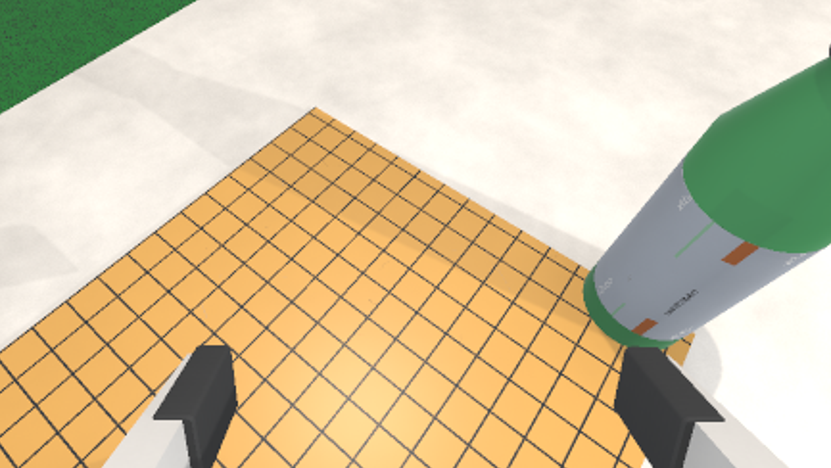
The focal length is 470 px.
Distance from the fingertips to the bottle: 11.8 cm.
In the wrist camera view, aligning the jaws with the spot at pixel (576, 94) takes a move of 12.8 cm right and 4.0 cm up.
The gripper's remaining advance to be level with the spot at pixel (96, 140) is 20.7 cm.
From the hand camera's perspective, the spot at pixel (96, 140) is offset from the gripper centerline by 1.5 cm up.
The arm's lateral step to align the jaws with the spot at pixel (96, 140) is 19.2 cm left.
